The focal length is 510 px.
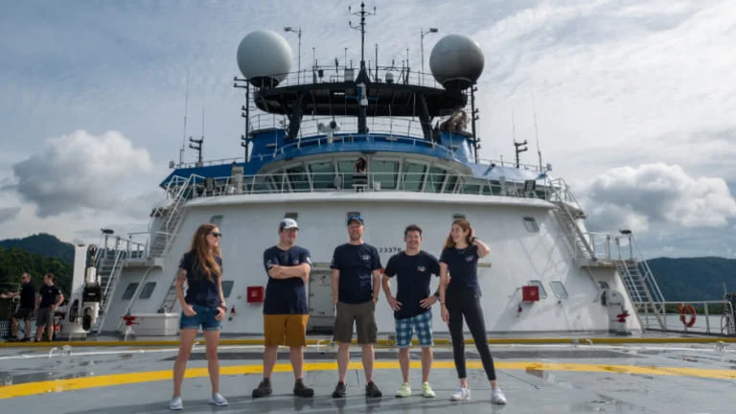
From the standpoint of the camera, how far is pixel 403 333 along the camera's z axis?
5.96 meters

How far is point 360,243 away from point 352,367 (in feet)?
10.0

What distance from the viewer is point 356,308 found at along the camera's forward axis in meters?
5.92

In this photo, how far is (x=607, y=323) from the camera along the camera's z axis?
1630cm

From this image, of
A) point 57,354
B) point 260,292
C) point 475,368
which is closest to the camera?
point 475,368

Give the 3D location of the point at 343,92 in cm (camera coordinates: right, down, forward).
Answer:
(-119, -556, 2486)

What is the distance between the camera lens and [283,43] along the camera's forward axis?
29203mm

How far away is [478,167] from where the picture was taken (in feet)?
129

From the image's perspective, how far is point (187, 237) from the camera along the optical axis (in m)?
17.0

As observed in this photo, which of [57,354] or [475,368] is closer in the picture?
[475,368]

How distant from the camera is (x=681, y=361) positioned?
9.25 metres

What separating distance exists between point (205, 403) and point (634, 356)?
854 cm

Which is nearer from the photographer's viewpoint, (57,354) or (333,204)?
(57,354)

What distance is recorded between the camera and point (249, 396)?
18.9 ft

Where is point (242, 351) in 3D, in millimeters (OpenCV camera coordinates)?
(-2669, 3079, 10938)

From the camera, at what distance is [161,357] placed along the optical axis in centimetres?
983

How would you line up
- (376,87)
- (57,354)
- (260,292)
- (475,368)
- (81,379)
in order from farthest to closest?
1. (376,87)
2. (260,292)
3. (57,354)
4. (475,368)
5. (81,379)

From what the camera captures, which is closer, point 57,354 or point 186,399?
point 186,399

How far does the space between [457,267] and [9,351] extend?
1084 cm

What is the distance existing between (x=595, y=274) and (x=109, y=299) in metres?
16.2

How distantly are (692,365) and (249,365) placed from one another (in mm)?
7511

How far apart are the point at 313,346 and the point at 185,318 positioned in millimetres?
6626

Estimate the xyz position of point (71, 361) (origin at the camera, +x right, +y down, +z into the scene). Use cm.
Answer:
(-531, 277, 918)
